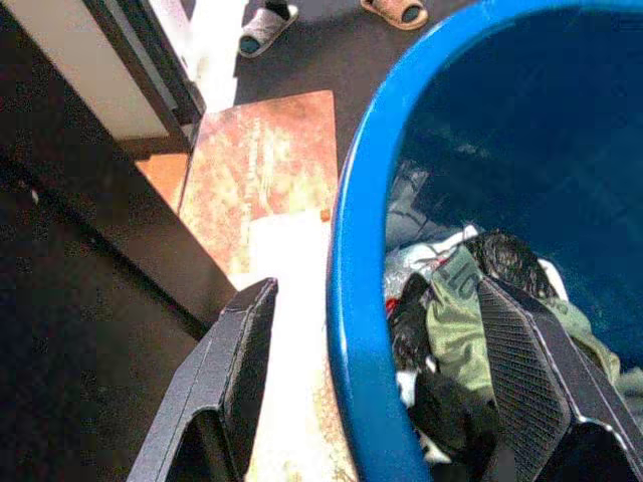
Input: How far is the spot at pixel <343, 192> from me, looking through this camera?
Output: The camera is 5.0 in from the spot at pixel <343, 192>.
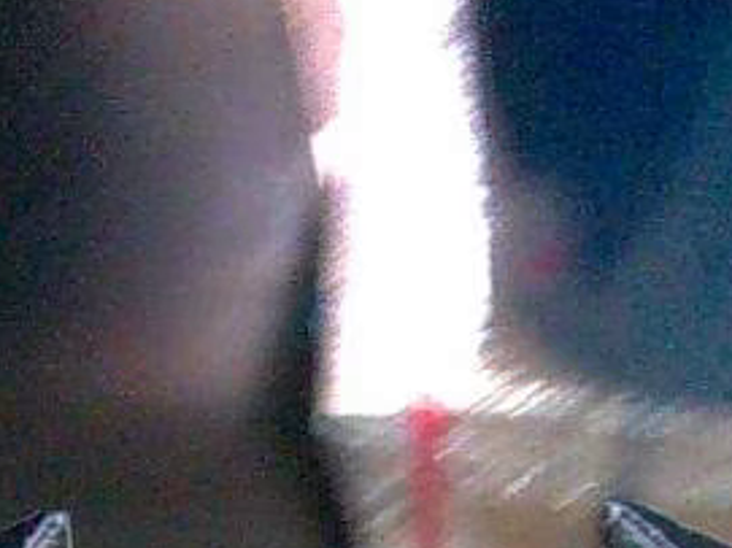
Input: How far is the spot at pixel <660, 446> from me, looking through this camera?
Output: The camera is 23.5 in from the spot at pixel <660, 446>.
